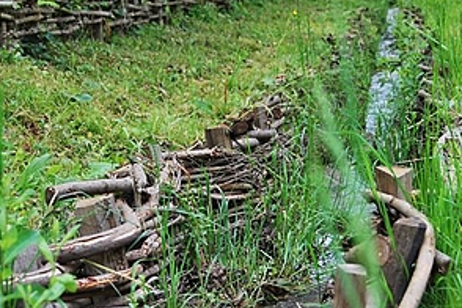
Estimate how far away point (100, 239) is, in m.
2.446
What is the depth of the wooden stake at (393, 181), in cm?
232.4
